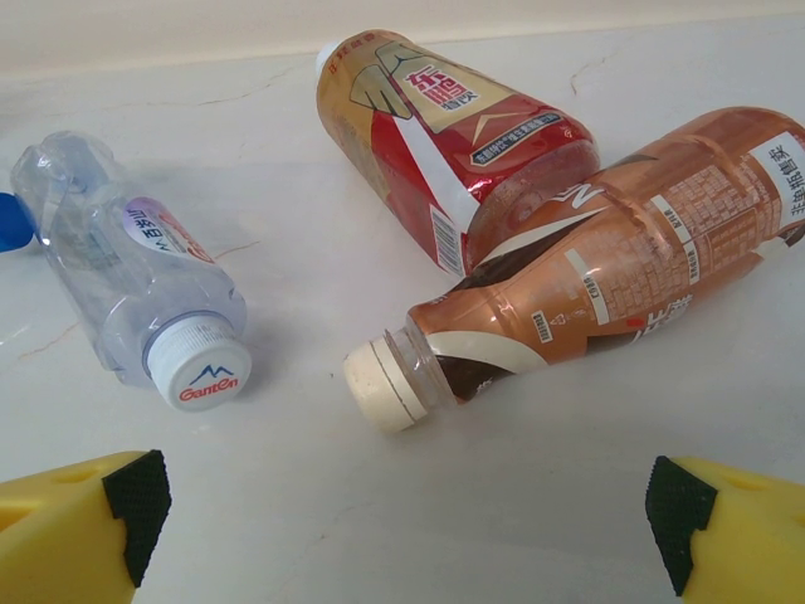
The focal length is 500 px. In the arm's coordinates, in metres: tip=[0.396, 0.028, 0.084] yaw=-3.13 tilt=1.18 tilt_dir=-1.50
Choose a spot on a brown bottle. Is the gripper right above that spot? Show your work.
Brown bottle: at (604, 264)
Where the gripper would land: (437, 566)
Gap right in the image ≈ 0.057 m
Gap up in the image ≈ 0.069 m
Image right, in the arm's axes = (cos(yaw), sin(yaw)) = (cos(-3.13), sin(-3.13)) = (-1.000, -0.012)
Image up, in the arm's axes = (-sin(yaw), cos(yaw)) = (0.012, -1.000)
Move = gap right × image right + gap up × image up = 0.057 × (-1.000, -0.012) + 0.069 × (0.012, -1.000) = (-0.056, -0.070) m
Goal = tip + move = (0.396, 0.028) + (-0.056, -0.070) = (0.340, -0.042) m
Length of the move = √((-0.056)² + (-0.070)²) = 0.090 m
Lined up (within 0.02 m)? 0.090 ≥ 0.02, so no
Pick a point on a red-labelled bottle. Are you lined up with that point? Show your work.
Red-labelled bottle: at (453, 140)
Where the gripper would land: (437, 566)
Gap right in the image ≈ 0.016 m
Gap up in the image ≈ 0.127 m
Image right, in the arm's axes = (cos(yaw), sin(yaw)) = (cos(-3.13), sin(-3.13)) = (-1.000, -0.012)
Image up, in the arm's axes = (-sin(yaw), cos(yaw)) = (0.012, -1.000)
Move = gap right × image right + gap up × image up = 0.016 × (-1.000, -0.012) + 0.127 × (0.012, -1.000) = (-0.014, -0.127) m
Goal = tip + move = (0.396, 0.028) + (-0.014, -0.127) = (0.382, -0.099) m
Length of the move = √((-0.014)² + (-0.127)²) = 0.128 m
Lined up (within 0.02 m)? 0.128 ≥ 0.02, so no
